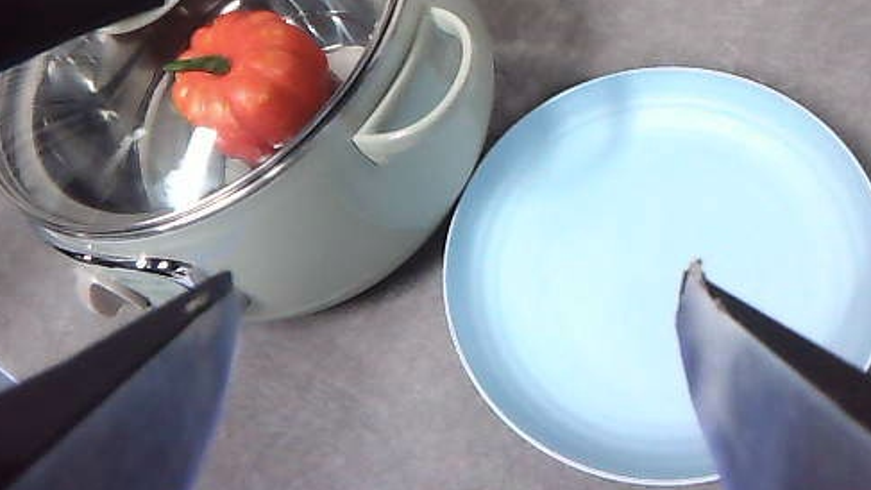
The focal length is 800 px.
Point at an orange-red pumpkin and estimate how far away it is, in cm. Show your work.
Location: (247, 83)
Endpoints: (208, 125), (297, 27)
Span in the image = sqrt((297 - 208)^2 + (125 - 27)^2) = 132 px
Actual span ≈ 6.7 cm
Distance from the camera = focal length * actual span / span in the image = 800 * 6.7 / 132 = 40.6 cm
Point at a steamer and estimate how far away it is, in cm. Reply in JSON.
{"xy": [412, 160], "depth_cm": 36.9}
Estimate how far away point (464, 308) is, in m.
0.395
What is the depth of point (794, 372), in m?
0.096
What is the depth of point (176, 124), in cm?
46.3
